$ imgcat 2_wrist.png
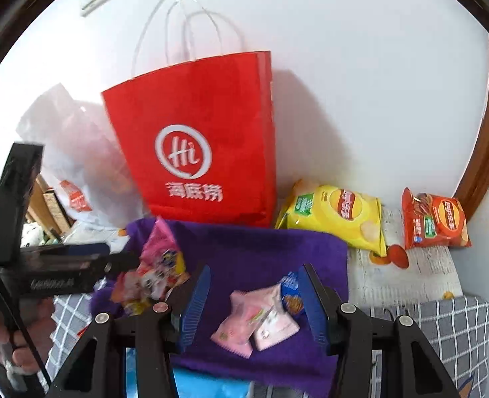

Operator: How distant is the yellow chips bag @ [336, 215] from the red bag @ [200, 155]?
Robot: 22 cm
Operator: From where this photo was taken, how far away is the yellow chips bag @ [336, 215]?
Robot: 30 cm
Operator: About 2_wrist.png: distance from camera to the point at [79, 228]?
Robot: 40 cm
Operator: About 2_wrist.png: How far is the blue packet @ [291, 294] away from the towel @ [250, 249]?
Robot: 10 cm
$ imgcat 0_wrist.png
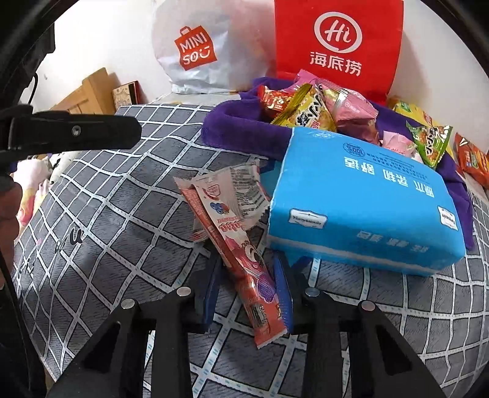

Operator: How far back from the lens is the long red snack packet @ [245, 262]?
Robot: 10 cm
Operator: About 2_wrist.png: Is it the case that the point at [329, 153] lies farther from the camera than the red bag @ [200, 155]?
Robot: yep
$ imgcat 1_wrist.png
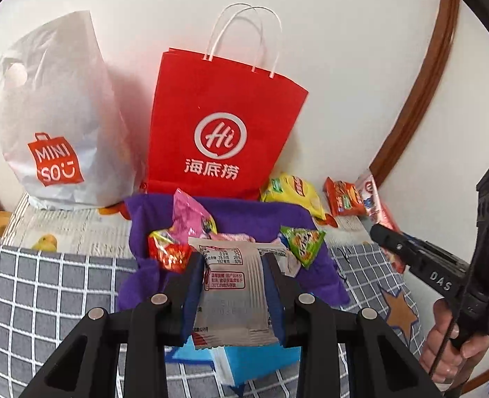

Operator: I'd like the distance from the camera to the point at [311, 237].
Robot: 35 cm
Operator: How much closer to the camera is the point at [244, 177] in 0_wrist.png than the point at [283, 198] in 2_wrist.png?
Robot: 26 cm
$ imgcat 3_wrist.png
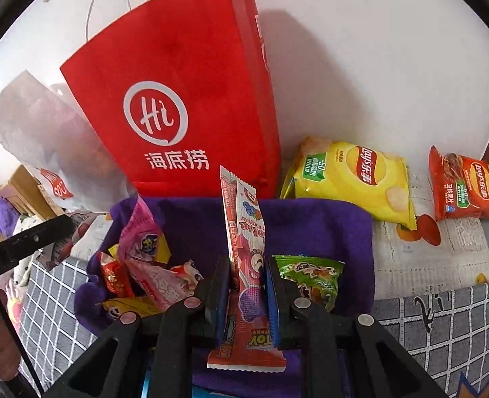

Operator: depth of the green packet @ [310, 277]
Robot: 15 cm
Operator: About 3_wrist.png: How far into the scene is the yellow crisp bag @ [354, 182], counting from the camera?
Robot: 23 cm
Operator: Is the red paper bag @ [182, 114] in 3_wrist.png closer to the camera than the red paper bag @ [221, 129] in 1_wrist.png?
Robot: yep
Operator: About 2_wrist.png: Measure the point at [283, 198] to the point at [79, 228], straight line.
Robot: 50 cm
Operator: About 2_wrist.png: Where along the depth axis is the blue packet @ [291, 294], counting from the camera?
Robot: 23 cm
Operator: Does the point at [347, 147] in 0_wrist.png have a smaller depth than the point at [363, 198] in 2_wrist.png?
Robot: yep
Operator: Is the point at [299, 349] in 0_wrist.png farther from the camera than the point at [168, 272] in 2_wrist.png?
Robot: nope
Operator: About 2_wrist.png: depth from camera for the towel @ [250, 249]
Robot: 31 cm
